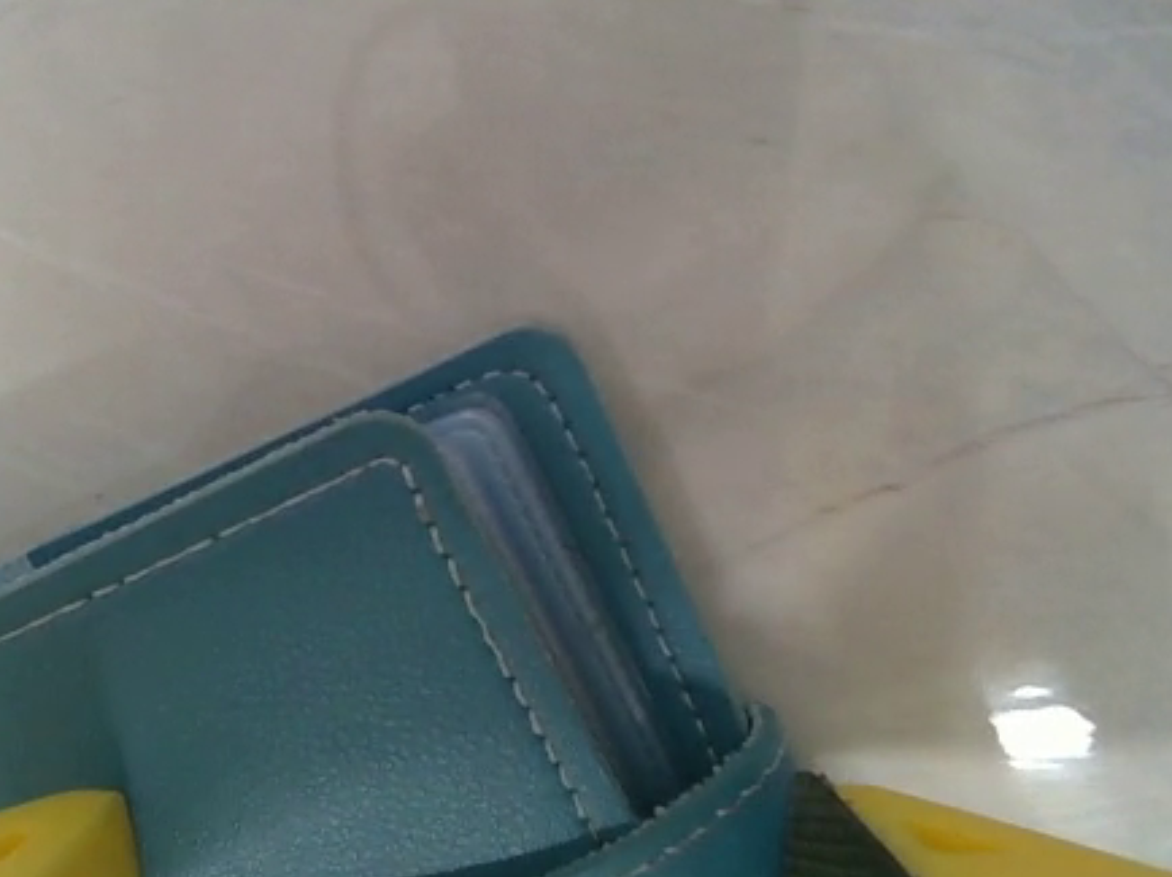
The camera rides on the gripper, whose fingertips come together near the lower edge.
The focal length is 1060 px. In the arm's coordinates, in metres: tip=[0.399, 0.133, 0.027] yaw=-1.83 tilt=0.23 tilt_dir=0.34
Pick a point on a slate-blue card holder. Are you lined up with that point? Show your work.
Slate-blue card holder: pixel (325, 711)
Where the gripper would land: (463, 843)
Gap right in the picture ≈ -0.011 m
Gap up in the picture ≈ 0.014 m
Picture right, in the arm's axes = (cos(yaw), sin(yaw)) = (cos(-1.83), sin(-1.83)) = (-0.256, -0.967)
Picture up, in the arm's axes = (-sin(yaw), cos(yaw)) = (0.967, -0.256)
Move = gap right * picture right + gap up * picture up = -0.011 * (-0.256, -0.967) + 0.014 * (0.967, -0.256) = (0.016, 0.007) m
Target = tip + move = (0.399, 0.133) + (0.016, 0.007) = (0.415, 0.140) m
Length of the move = sqrt(0.016^2 + 0.007^2) = 0.017 m
Lined up (within 0.02 m)? 0.017 < 0.02, so yes
